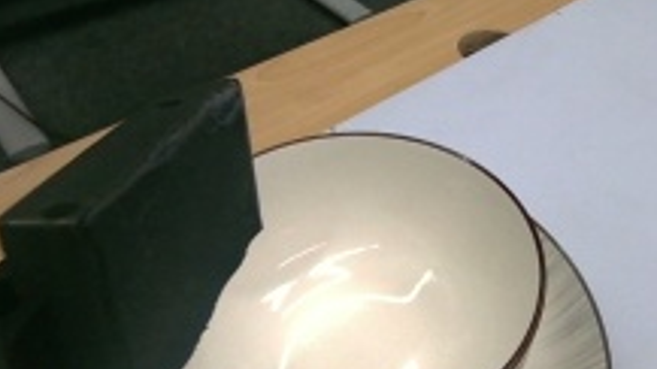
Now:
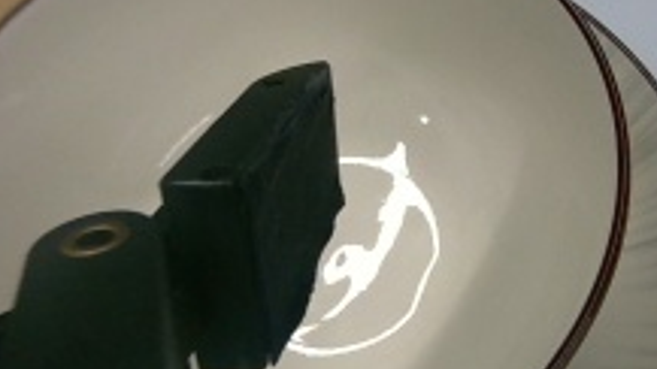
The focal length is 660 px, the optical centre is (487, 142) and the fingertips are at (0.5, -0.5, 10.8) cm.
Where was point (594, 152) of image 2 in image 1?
[527, 300]
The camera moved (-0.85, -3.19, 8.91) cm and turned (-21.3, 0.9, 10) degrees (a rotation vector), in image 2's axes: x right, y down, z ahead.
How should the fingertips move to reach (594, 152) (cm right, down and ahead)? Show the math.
Match in image 1: (527, 300)
Lens distortion: small
With the camera's turn undone = (527, 300) rotated by (21.3, -0.9, -10) degrees = (521, 44)
Disparity in y = 44 - 152 = -108 px
Pixels from centre = 44 - 142 = -98 px
Depth = (focal length · move down - pixels from centre · move ahead) / disparity = (660 · (-3.19) - (-98) · 8.91) / (-108) = (-2105.4 - (-873.18)) / (-108) = -1232.22 / (-108) = 11.4 cm
Right of the camera = (x - centre x) · depth / focal length = (594 - 487) · 11.4 / 660 = 1.8 cm
Down from the camera = (y - centre y) · depth / focal length = (152 - 142) · 11.4 / 660 = 0.2 cm
Offset = (right, down, depth) - fingertips = (1.8, 0.2, 11.4) - (0.5, -0.5, 10.8) = (1.3, 0.7, 0.6) cm
Between the fingers? maybe
